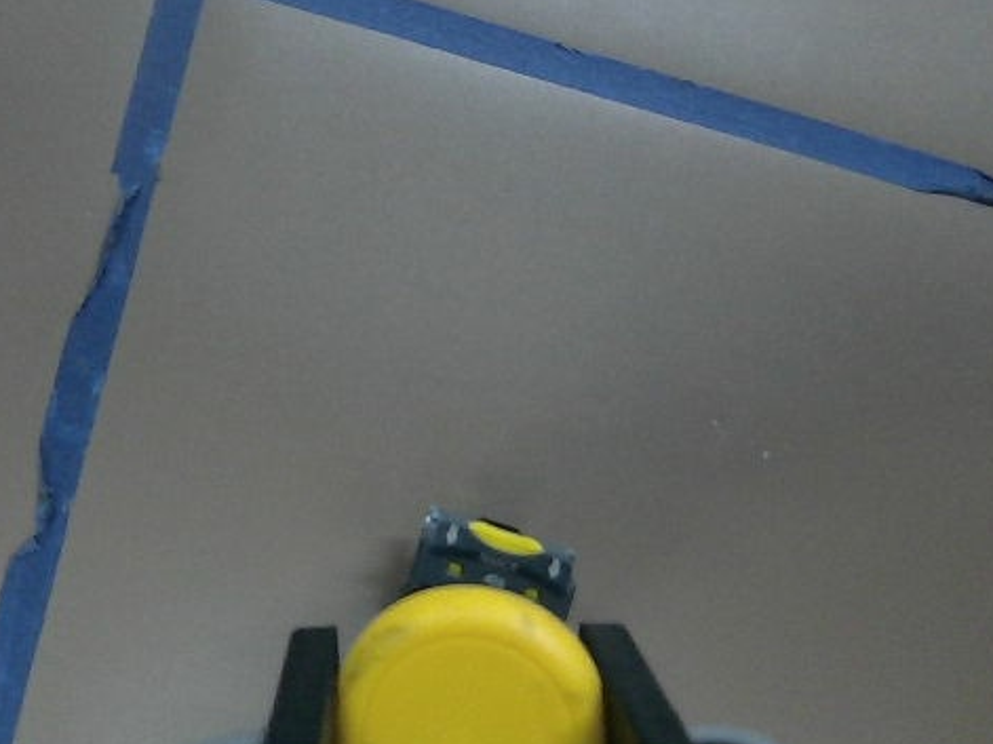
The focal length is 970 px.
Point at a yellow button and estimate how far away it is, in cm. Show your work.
Pixel: (471, 702)
Edge pixels: (340, 711), (601, 711)
Size in pixels = 601 − 340 = 261 px
True size ≈ 3.5 cm
Depth = focal length × true size ÷ size in pixels = 970 × 3.5 ÷ 261 = 13.0 cm
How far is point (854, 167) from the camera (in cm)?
23.9
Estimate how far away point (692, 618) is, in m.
0.226
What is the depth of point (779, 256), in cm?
23.5
